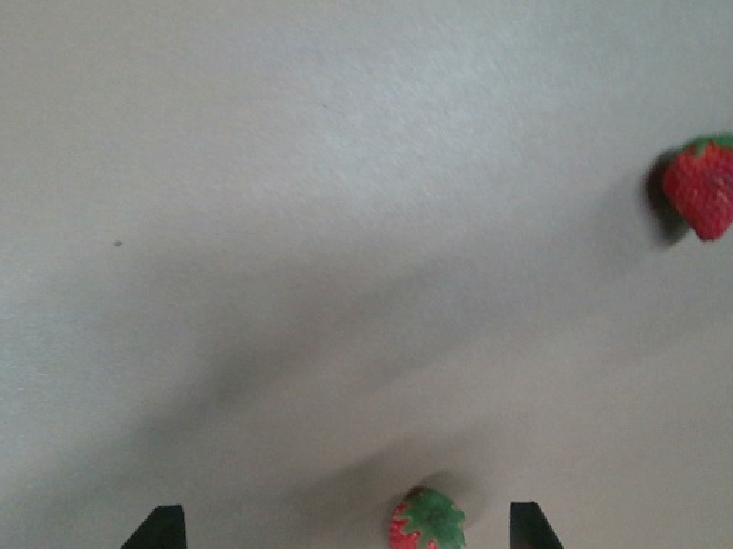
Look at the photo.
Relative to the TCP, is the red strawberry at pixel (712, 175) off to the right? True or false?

true

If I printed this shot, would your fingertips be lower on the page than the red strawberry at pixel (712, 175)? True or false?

true

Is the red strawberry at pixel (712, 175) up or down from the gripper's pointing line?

up

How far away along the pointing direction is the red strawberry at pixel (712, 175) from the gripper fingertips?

4.8cm

